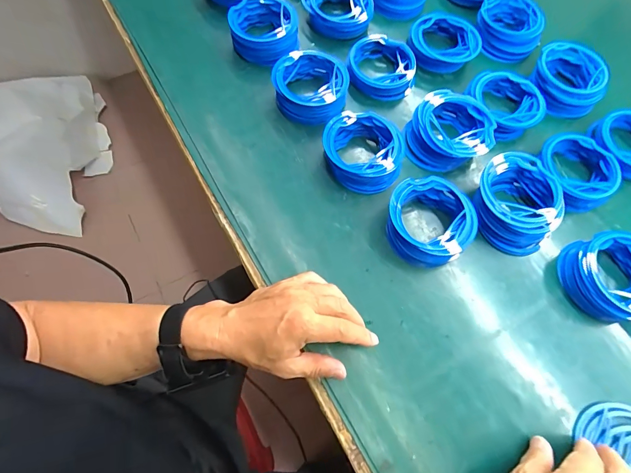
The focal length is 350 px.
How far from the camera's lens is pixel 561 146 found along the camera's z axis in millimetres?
476

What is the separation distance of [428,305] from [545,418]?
160 mm

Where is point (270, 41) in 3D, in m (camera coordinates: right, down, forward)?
(-0.065, -0.280, 0.500)

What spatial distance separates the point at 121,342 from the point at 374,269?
0.28 m

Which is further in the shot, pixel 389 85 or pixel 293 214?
pixel 389 85

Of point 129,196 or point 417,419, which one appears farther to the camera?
point 129,196

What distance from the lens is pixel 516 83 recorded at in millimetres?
504

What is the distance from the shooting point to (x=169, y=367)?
0.35 m

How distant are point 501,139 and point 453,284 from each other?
0.23 m

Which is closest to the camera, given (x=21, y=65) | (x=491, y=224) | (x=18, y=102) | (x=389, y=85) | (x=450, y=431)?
(x=450, y=431)

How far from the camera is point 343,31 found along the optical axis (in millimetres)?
554

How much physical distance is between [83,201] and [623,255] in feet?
4.91

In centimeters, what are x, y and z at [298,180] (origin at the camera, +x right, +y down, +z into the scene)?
(-2.2, -7.3, 45.0)

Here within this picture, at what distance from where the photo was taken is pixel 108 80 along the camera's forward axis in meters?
1.33

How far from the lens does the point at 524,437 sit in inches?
13.92

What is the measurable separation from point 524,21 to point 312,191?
468 mm

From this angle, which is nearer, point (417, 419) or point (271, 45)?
point (417, 419)

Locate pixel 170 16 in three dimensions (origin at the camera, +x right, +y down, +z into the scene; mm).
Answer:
(-314, -477, 757)

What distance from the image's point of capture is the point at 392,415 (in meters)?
0.35

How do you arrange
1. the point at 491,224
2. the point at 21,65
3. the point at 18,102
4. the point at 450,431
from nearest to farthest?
the point at 450,431 < the point at 491,224 < the point at 18,102 < the point at 21,65

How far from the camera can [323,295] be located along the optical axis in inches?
14.01

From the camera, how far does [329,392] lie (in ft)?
1.19

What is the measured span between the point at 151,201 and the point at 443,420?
1.31 meters
